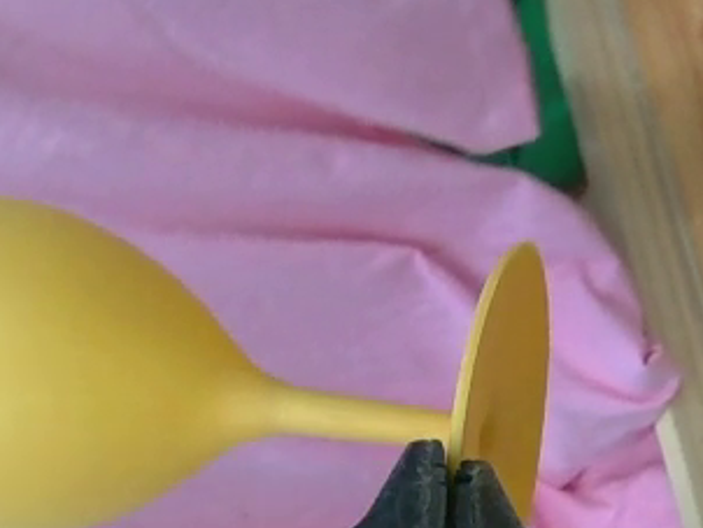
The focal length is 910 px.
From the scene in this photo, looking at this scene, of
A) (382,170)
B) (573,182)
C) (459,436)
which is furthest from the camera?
(573,182)

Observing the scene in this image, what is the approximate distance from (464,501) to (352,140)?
14.78 inches

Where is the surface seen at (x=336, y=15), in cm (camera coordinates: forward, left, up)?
(44.5, 0.6, 11.6)

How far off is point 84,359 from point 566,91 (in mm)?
471

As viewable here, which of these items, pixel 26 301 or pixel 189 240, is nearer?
pixel 26 301

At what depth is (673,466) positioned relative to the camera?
0.48m

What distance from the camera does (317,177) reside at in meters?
0.48

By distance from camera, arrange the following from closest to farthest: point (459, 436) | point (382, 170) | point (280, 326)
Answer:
point (459, 436)
point (382, 170)
point (280, 326)

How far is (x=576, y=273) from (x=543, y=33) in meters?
0.19

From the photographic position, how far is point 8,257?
0.19m

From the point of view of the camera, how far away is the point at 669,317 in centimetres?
51.8

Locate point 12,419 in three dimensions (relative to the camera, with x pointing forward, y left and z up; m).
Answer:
(0.178, 0.064, -0.030)

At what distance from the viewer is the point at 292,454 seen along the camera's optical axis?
1.851ft

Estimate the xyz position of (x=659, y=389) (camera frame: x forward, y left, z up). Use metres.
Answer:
(0.478, -0.168, -0.068)

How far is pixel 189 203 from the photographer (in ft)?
1.55

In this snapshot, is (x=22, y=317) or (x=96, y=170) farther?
(x=96, y=170)

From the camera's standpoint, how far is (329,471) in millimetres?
578

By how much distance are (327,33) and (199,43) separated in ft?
0.19

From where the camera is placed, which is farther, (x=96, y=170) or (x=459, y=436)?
(x=96, y=170)

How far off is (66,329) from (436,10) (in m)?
0.32

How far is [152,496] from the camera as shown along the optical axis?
0.20 metres

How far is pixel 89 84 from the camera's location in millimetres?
439

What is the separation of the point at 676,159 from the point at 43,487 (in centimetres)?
47.8
